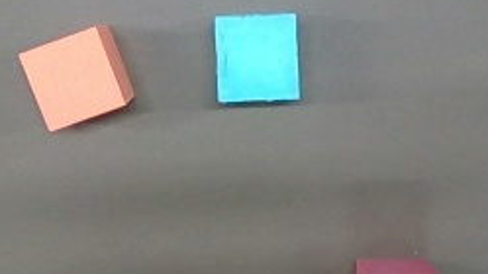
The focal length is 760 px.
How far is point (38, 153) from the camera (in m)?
0.613
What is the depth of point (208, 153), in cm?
61.3
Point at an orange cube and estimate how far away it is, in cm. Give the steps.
Position in the image: (79, 79)
Endpoints: (63, 37), (91, 116)
Apparent size = √((91 − 63)² + (116 − 37)²) = 84 px
Real size ≈ 6.0 cm
Distance from the camera = focal length × real size ÷ apparent size = 760 × 6.0 ÷ 84 = 54.3 cm
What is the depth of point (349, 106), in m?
0.606
